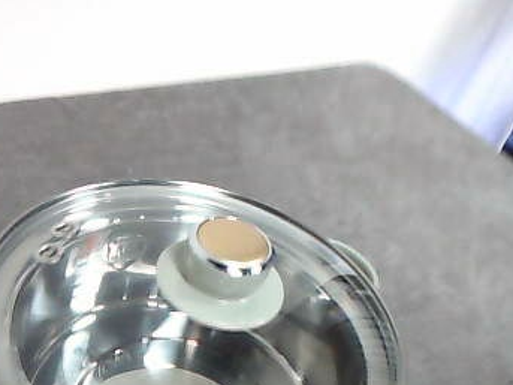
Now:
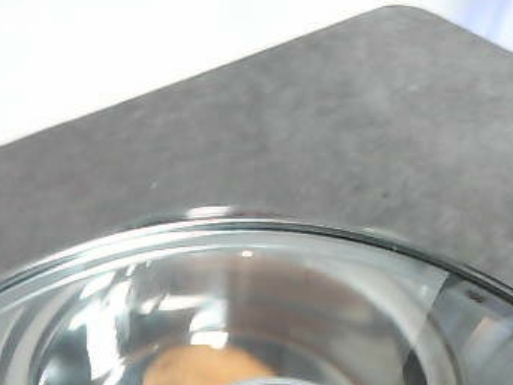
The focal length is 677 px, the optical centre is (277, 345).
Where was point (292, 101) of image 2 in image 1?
[267, 124]
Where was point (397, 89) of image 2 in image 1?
[362, 134]
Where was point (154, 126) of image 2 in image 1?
[137, 119]
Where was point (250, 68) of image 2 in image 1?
[233, 87]
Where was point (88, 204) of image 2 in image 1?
[65, 174]
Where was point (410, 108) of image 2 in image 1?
[372, 153]
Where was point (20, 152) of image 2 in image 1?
[4, 114]
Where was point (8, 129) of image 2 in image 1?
out of view
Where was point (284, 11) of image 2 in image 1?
[272, 44]
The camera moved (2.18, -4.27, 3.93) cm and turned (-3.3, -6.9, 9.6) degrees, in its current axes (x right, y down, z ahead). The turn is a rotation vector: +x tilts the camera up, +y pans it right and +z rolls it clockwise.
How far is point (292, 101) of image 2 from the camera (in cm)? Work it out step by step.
Match in image 1: (267, 124)
Lens distortion: small
Without the rotation = (267, 124) rotated by (3.3, 6.9, -9.6) degrees = (308, 78)
Parallax in y = 78 − 101 = -23 px
Pixels from centre = 78 − 345 = -267 px
Depth = (focal length × move down − pixels from centre × move ahead) / parallax = (677 × (-4.27) − (-267) × 3.93) / (-23) = (-2890.79 − (-1049.31)) / (-23) = -1841.48 / (-23) = 80.1 cm
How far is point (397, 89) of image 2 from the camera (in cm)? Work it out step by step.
Match in image 1: (362, 134)
Lens distortion: small
Without the rotation = (362, 134) rotated by (3.3, 6.9, -9.6) degrees = (407, 67)
Parallax in y = 67 − 89 = -22 px
Pixels from centre = 67 − 345 = -278 px
Depth = (focal length × move down − pixels from centre × move ahead) / parallax = (677 × (-4.27) − (-278) × 3.93) / (-22) = (-2890.79 − (-1092.54)) / (-22) = -1798.25 / (-22) = 81.7 cm
